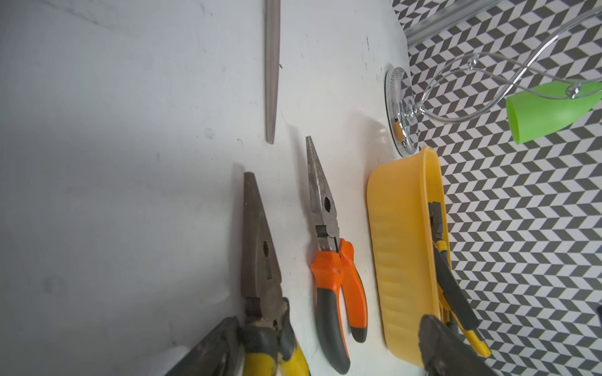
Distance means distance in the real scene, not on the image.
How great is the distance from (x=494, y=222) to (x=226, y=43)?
0.64 m

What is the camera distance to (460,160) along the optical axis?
0.55 m

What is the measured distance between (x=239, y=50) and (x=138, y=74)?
60 millimetres

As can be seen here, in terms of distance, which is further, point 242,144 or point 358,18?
point 358,18

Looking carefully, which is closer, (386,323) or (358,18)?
(386,323)

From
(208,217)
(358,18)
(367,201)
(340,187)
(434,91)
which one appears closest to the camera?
(208,217)

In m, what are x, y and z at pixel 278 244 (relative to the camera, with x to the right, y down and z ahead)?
(-0.025, 0.026, 0.133)

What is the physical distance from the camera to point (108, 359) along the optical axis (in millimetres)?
67

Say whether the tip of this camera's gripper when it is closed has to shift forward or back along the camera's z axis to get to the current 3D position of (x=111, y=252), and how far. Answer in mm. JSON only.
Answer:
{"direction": "back", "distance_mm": 25}

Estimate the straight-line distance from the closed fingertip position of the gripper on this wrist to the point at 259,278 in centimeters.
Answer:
3.4

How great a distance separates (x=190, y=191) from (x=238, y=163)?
0.097ft

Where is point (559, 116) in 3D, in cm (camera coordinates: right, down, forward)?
(36.3, -12.4, 32.0)

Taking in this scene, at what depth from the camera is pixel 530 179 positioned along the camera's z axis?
478mm

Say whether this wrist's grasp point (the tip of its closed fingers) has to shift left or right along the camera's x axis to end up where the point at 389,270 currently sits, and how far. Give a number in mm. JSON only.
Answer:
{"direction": "right", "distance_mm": 72}

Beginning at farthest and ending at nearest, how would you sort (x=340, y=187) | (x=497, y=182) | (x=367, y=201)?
(x=497, y=182)
(x=367, y=201)
(x=340, y=187)

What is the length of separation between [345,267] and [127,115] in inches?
5.77

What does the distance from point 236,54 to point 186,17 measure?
26 mm

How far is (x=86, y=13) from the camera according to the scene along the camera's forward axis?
0.07 meters

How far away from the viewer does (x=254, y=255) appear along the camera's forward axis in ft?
0.34

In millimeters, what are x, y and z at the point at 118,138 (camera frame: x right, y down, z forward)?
(-72, -21, 75)

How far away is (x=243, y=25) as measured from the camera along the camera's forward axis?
0.418 feet

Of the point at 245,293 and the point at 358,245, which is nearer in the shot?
the point at 245,293

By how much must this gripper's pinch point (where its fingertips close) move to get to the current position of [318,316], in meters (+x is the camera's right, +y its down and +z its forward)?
(-0.001, 0.024, 0.050)

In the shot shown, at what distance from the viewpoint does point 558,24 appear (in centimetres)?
43.7

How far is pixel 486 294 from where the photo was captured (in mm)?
545

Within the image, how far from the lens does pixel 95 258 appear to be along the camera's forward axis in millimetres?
67

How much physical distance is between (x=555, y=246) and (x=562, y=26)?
43.5 centimetres
